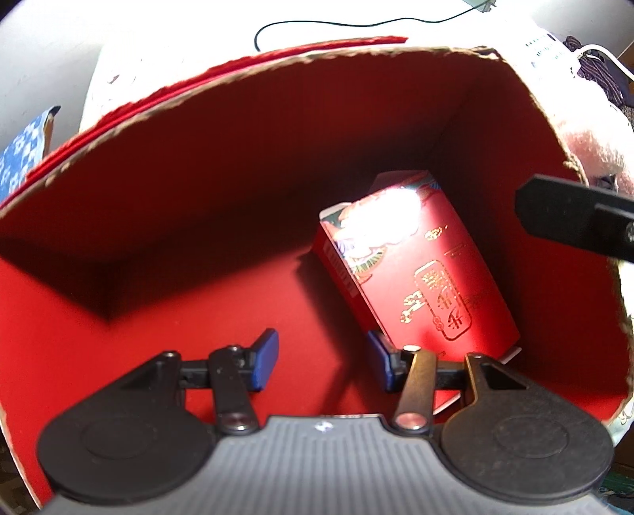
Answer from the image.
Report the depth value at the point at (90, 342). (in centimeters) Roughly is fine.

15 centimeters, roughly.

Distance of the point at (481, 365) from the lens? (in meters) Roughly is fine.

Estimated at 0.09 meters.

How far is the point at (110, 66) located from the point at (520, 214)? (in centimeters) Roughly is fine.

About 47 centimeters apart.

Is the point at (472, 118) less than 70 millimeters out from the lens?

No.

